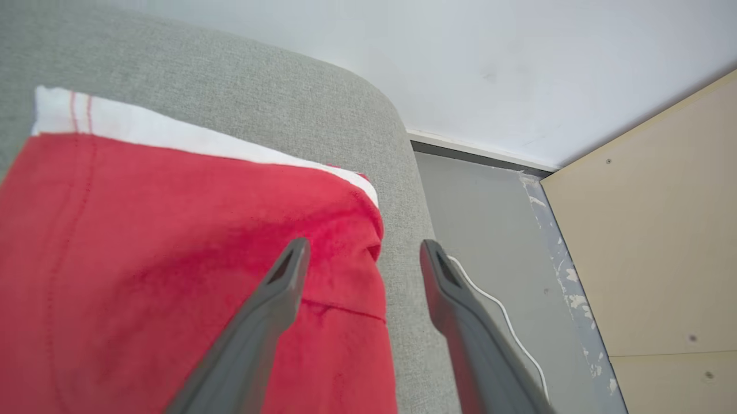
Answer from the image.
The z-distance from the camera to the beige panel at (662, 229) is 0.66m.
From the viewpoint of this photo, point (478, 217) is 0.77m away.
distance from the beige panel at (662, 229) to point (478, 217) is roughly 0.44m
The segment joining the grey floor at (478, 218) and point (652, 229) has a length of 0.43m.
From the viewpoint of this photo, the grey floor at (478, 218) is 0.77m away.
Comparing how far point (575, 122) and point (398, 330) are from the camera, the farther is point (575, 122).
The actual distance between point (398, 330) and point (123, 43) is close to 0.29m.
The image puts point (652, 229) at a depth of 0.68m.
